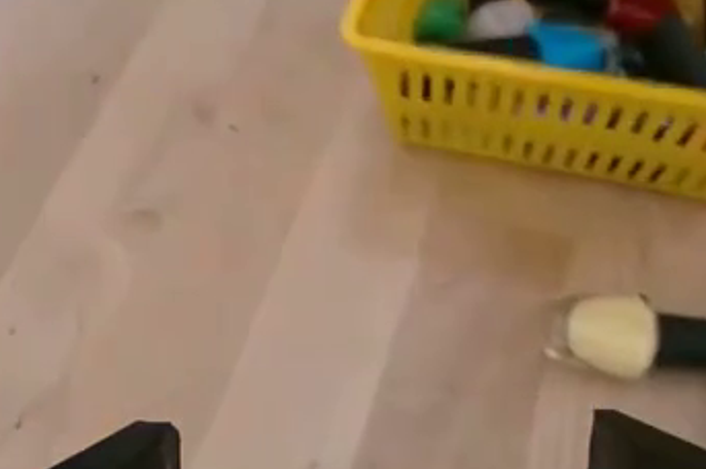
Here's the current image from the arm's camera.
> Is the cream bottle at (653, 338) right of the gripper or left of it?
Right.
> From the tips of the fingers, how far forward along the approach axis is the cream bottle at (653, 338)? Roughly is fine.
0.08 metres.
